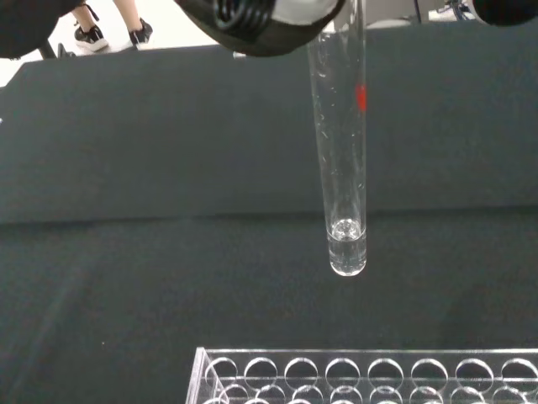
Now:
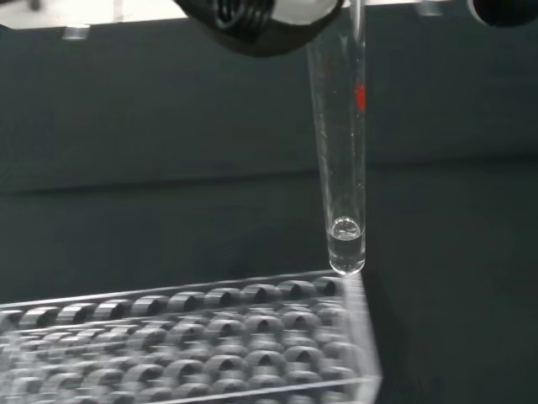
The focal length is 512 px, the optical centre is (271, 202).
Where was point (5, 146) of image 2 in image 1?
[192, 165]
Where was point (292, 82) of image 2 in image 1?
[497, 100]
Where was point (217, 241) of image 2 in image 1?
[427, 286]
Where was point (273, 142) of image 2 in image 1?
[482, 169]
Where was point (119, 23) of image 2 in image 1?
hidden
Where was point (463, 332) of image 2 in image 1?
out of view
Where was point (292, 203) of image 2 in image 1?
[517, 245]
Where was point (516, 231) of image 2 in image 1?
out of view
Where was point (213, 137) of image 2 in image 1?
[408, 162]
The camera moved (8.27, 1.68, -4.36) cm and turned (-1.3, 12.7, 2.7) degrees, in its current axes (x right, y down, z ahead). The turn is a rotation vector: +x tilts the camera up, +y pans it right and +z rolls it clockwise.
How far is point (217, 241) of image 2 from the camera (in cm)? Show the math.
Match in image 1: (427, 286)
Lens distortion: small
With the camera's turn undone = (427, 286) rotated by (1.3, -12.7, -2.7) degrees = (312, 266)
Parallax in x = 312 - 217 = 95 px
Pixels from centre = 312 - 271 = 41 px
Depth = (focal length * move right - pixels from centre * move ahead) / parallax = (512 * 8.27 - 41 * (-4.36)) / 95 = (4234.24 - (-178.76)) / 95 = 4413 / 95 = 46.5 cm
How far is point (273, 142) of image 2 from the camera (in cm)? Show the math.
Match in image 1: (482, 169)
Lens distortion: small
With the camera's turn undone = (482, 169) rotated by (1.3, -12.7, -2.7) degrees = (357, 153)
Parallax in x = 357 - 273 = 84 px
Pixels from centre = 357 - 271 = 86 px
Depth = (focal length * move right - pixels from centre * move ahead) / parallax = (512 * 8.27 - 86 * (-4.36)) / 84 = (4234.24 - (-374.96)) / 84 = 4609.2 / 84 = 54.9 cm
